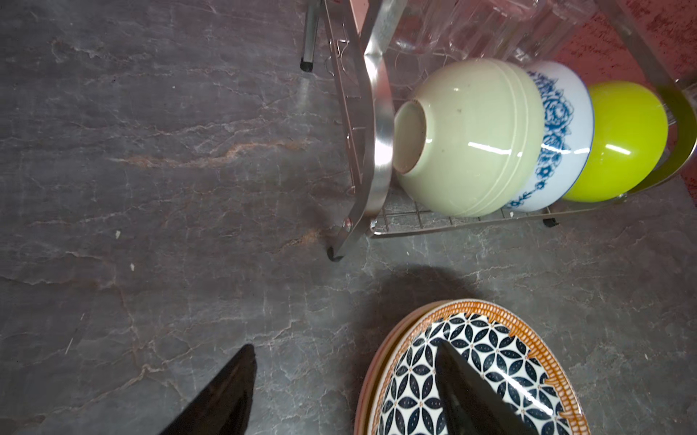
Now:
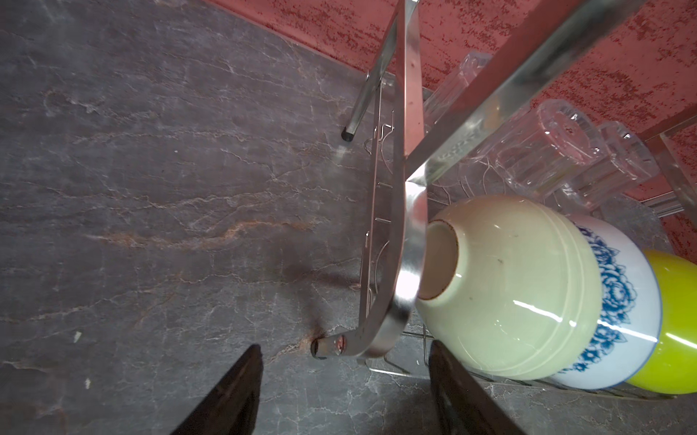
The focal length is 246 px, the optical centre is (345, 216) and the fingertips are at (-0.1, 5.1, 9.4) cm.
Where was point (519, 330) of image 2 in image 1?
[480, 167]
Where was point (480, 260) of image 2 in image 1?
[444, 119]
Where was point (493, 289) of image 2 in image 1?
[457, 137]
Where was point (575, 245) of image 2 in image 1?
[519, 81]
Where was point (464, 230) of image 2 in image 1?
[428, 101]
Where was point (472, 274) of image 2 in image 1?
[439, 132]
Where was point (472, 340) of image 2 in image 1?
[448, 187]
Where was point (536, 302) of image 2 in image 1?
[491, 140]
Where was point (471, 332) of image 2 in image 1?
[447, 180]
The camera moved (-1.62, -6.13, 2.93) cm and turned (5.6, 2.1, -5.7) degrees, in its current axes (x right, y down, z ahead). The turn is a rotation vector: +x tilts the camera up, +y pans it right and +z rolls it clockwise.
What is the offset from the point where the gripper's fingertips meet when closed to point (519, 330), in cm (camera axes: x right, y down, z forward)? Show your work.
In image 1: (480, 167)
Lens distortion: small
With the camera's turn undone = (480, 167) rotated by (-5.6, -2.1, 5.7) degrees = (470, 205)
Shift in y = 205 - 330 = -125 px
Pixels from centre = 205 - 216 = -11 px
Depth = (focal length × move down - pixels from centre × move ahead) / shift = (246 × (-6.13) - (-11) × 2.93) / (-125) = (-1507.98 - (-32.23)) / (-125) = -1475.75 / (-125) = 11.8 cm
Right of the camera ≈ 8.4 cm
Down from the camera ≈ 5.2 cm
From the fingertips = (right, down, depth) - fingertips = (8.4, 5.2, 11.8) - (-0.1, 5.1, 9.4) = (8.5, 0.1, 2.4) cm
Would closing now pinch that exact spot? no
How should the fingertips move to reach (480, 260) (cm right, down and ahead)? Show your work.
In image 1: (444, 119)
Lens distortion: small, but non-square pixels can throw off triangulation
Depth by eye ≈ 13.3 cm
Right of the camera = (x - centre x) × depth / focal length = (480 - 345) × 13.3 / 246 = 7.3 cm
Down from the camera = (y - centre y) × depth / focal length = (260 - 216) × 13.3 / 246 = 2.4 cm
From the fingertips = (right, down, depth) - fingertips = (7.3, 2.4, 13.3) - (-0.1, 5.1, 9.4) = (7.4, -2.7, 3.9) cm
Would closing now pinch that exact spot? no
